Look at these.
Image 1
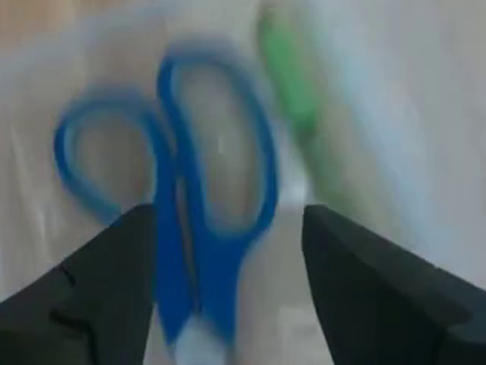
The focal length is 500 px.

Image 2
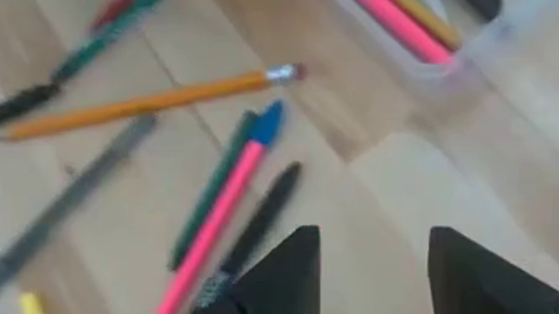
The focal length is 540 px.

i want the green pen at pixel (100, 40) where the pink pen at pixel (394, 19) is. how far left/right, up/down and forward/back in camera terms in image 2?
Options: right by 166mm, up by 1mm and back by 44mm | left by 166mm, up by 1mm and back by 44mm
right by 166mm, up by 1mm and back by 44mm
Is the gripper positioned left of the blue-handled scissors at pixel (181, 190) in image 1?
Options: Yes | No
No
